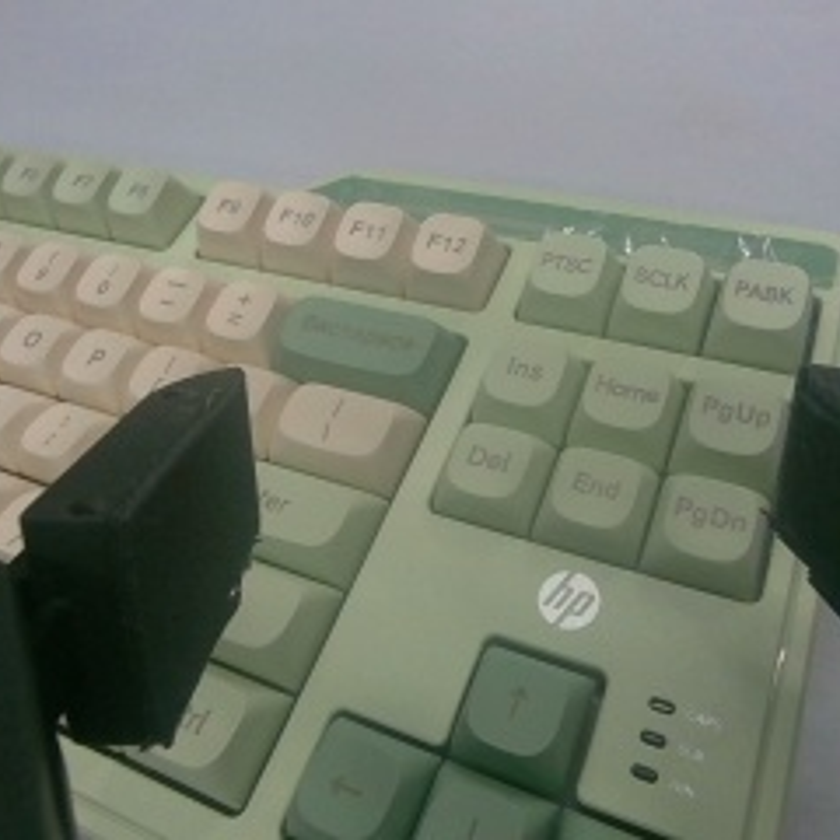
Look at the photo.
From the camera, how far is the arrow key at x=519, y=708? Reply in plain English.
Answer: The arrow key at x=519, y=708 has a depth from the camera of 4.3 inches.
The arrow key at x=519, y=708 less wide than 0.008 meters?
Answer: nope
